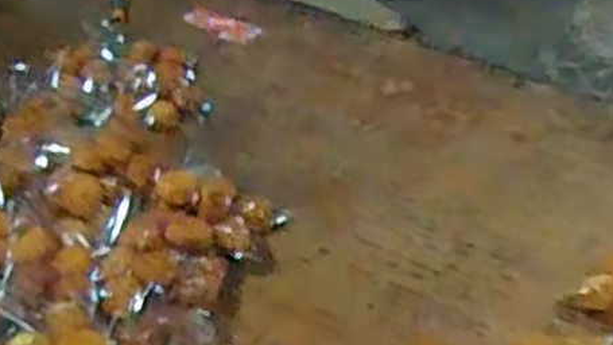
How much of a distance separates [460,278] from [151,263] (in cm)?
34.2

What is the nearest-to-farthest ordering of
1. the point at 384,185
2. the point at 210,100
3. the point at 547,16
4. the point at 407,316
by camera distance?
the point at 407,316
the point at 384,185
the point at 210,100
the point at 547,16

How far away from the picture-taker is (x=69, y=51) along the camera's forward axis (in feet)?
4.297

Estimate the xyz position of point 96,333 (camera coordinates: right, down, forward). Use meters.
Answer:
(-0.203, 0.155, 0.890)

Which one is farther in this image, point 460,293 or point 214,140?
point 214,140

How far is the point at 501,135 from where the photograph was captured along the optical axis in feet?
4.104

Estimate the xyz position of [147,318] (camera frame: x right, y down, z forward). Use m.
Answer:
(-0.157, 0.144, 0.912)

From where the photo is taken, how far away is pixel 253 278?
3.318ft

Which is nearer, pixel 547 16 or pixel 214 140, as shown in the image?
pixel 214 140

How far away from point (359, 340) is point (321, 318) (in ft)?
0.155

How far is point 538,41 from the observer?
9.120 feet

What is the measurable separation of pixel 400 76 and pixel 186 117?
34.8 cm

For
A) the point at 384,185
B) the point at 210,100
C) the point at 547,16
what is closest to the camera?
the point at 384,185

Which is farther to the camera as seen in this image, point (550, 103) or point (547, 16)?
point (547, 16)

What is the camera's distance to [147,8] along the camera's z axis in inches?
59.23

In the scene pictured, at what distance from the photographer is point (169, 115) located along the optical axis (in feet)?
4.029

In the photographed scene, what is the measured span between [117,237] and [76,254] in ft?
0.156

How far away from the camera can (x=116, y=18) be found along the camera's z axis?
55.87 inches

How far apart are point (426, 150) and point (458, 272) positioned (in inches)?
8.80

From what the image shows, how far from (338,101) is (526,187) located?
29.7 centimetres

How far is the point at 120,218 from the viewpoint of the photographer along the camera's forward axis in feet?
3.276

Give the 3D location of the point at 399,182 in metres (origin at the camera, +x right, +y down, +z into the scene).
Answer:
(0.114, 0.012, 1.152)

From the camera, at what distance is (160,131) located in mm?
1129
